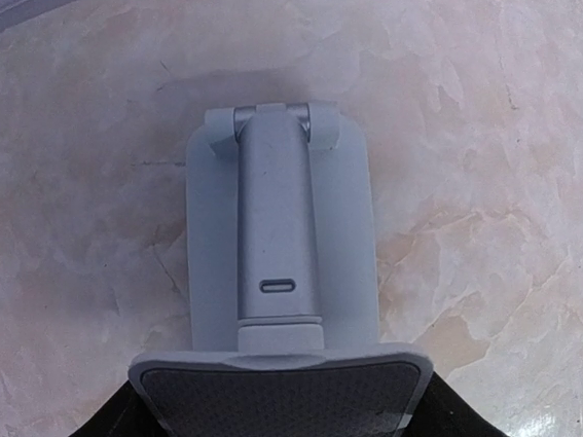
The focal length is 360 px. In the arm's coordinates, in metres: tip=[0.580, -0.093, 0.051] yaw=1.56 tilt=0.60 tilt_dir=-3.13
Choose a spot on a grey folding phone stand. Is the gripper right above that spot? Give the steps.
Grey folding phone stand: pixel (289, 367)
Where the gripper would land: (281, 380)
Gap right in the image ≈ 0.002 m
Gap up in the image ≈ 0.016 m
Image right, in the arm's axes = (cos(yaw), sin(yaw)) = (cos(1.56), sin(1.56)) = (0.011, 1.000)
Image up, in the arm's axes = (-sin(yaw), cos(yaw)) = (-1.000, 0.011)
Move = gap right × image right + gap up × image up = 0.002 × (0.011, 1.000) + 0.016 × (-1.000, 0.011) = (-0.016, 0.002) m
Goal = tip + move = (0.580, -0.093) + (-0.016, 0.002) = (0.564, -0.091) m
Distance to move = √((-0.016)² + 0.002²) = 0.016 m
Lined up (within 0.02 m)? 0.016 < 0.02, so yes
